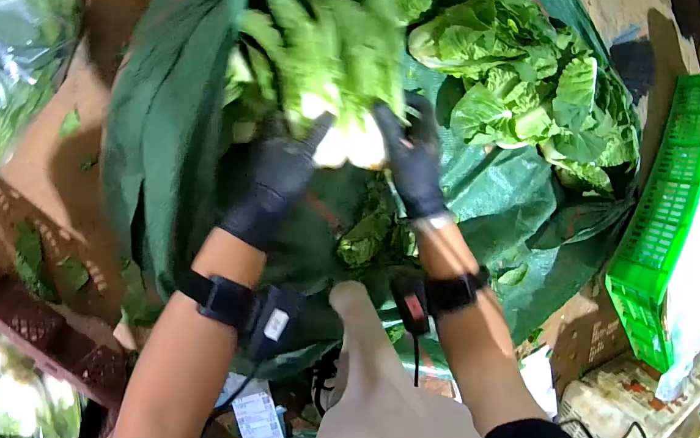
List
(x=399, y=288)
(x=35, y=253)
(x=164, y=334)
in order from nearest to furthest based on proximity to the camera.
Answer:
(x=164, y=334), (x=399, y=288), (x=35, y=253)

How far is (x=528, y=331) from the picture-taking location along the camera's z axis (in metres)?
0.611

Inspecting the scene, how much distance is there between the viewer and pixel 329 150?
39.0 cm

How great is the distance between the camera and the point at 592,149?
55.9cm

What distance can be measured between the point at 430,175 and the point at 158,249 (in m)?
0.279

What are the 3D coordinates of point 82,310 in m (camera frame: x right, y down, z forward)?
(-0.447, 0.162, 0.508)

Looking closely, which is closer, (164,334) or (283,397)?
(164,334)

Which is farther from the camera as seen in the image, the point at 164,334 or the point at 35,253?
the point at 35,253

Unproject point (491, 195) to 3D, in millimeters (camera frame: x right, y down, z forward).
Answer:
(260, -41, 650)

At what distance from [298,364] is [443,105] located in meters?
0.455

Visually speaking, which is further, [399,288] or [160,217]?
[399,288]

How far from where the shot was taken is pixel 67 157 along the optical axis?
1.491 feet

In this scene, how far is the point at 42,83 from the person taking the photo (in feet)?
1.128

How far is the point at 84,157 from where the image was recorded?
1.520 ft

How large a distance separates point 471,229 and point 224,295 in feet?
1.639

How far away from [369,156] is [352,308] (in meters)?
0.155

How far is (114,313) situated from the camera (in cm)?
52.5

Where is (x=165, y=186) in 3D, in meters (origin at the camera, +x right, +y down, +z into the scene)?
(-0.166, -0.030, 0.311)

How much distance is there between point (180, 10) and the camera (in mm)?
308

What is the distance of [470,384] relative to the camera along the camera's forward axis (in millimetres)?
347

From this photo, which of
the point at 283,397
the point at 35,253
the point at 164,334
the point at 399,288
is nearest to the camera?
the point at 164,334

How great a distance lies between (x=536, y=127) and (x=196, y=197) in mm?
523

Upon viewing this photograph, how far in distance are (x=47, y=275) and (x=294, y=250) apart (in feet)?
1.417
